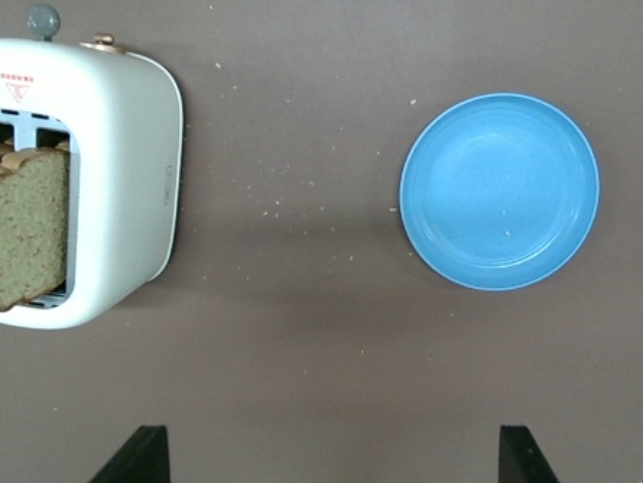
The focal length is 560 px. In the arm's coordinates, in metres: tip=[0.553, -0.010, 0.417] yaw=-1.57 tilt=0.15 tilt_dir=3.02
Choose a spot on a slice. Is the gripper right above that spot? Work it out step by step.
Slice: pixel (12, 210)
Spot straight below the gripper: (368, 185)
Gap right in the image: about -0.238 m
Gap up in the image: about 0.023 m, after correcting for the viewing angle (in raw pixels, the point is below the landing spot)
Image right, in the arm's axes = (cos(yaw), sin(yaw)) = (cos(-1.57), sin(-1.57)) = (0.001, -1.000)
Image up, in the arm's axes = (-sin(yaw), cos(yaw)) = (1.000, 0.001)
Move = gap right * image right + gap up * image up = -0.238 * (0.001, -1.000) + 0.023 * (1.000, 0.001) = (0.023, 0.238) m
Goal = tip + move = (0.553, -0.010) + (0.023, 0.238) = (0.576, 0.228) m
Length of the move = sqrt(0.023^2 + 0.238^2) = 0.239 m
Lined up (within 0.02 m)? 0.239 >= 0.02, so no
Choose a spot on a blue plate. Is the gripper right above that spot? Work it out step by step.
Blue plate: pixel (500, 174)
Spot straight below the gripper: (368, 185)
Gap right in the image: about 0.135 m
Gap up in the image: about 0.010 m
Image right, in the arm's axes = (cos(yaw), sin(yaw)) = (cos(-1.57), sin(-1.57)) = (0.001, -1.000)
Image up, in the arm's axes = (-sin(yaw), cos(yaw)) = (1.000, 0.001)
Move = gap right * image right + gap up * image up = 0.135 * (0.001, -1.000) + 0.010 * (1.000, 0.001) = (0.010, -0.135) m
Goal = tip + move = (0.553, -0.010) + (0.010, -0.135) = (0.563, -0.145) m
Length of the move = sqrt(0.010^2 + (-0.135)^2) = 0.135 m
Lined up (within 0.02 m)? 0.135 >= 0.02, so no
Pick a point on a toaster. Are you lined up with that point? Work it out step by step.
Toaster: pixel (98, 96)
Spot straight below the gripper: (368, 185)
Gap right in the image: about -0.191 m
Gap up in the image: about 0.097 m
Image right, in the arm's axes = (cos(yaw), sin(yaw)) = (cos(-1.57), sin(-1.57)) = (0.001, -1.000)
Image up, in the arm's axes = (-sin(yaw), cos(yaw)) = (1.000, 0.001)
Move = gap right * image right + gap up * image up = -0.191 * (0.001, -1.000) + 0.097 * (1.000, 0.001) = (0.097, 0.191) m
Goal = tip + move = (0.553, -0.010) + (0.097, 0.191) = (0.650, 0.181) m
Length of the move = sqrt(0.097^2 + 0.191^2) = 0.214 m
Lined up (within 0.02 m)? 0.214 >= 0.02, so no
